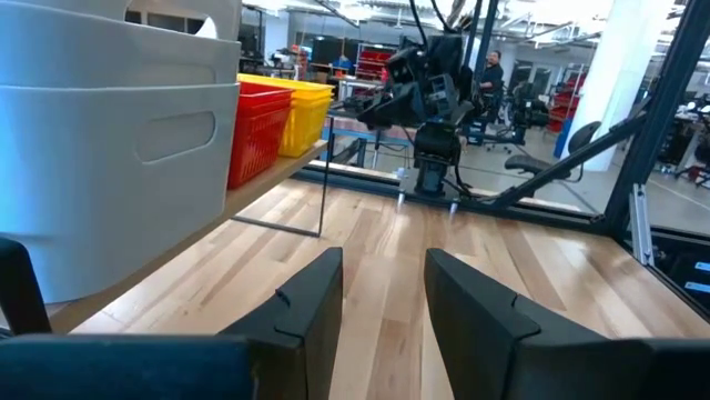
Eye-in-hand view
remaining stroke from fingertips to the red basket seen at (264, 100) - 182 mm
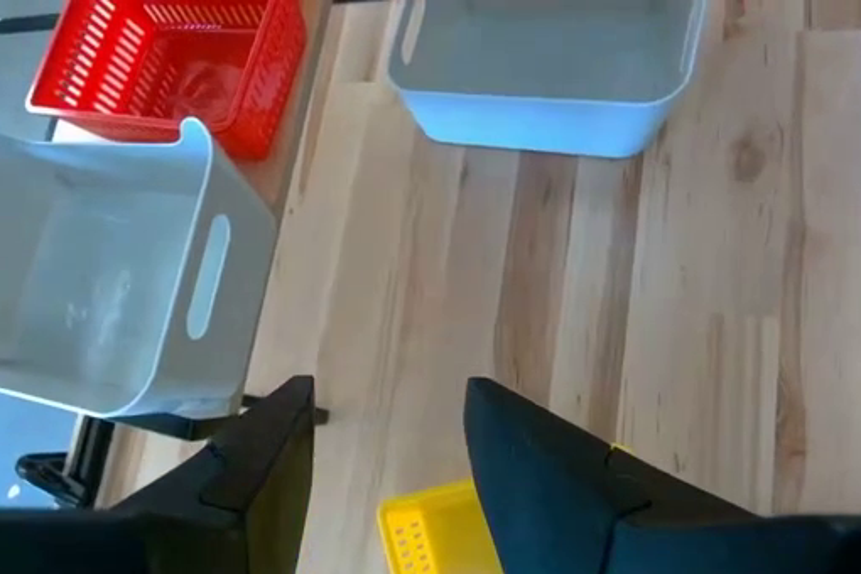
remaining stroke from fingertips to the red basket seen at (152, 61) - 331 mm
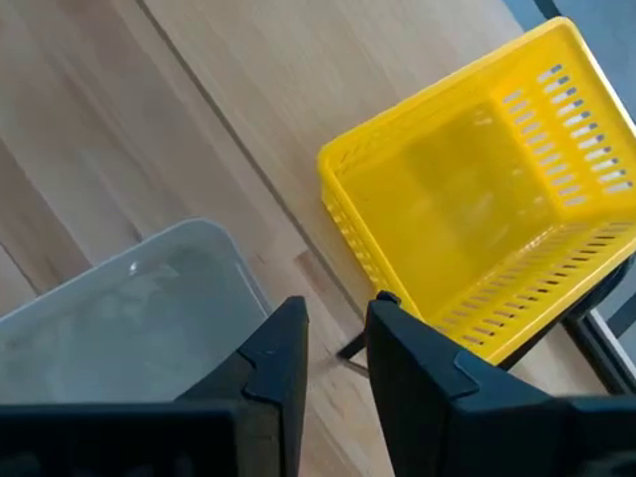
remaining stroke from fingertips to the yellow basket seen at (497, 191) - 150 mm
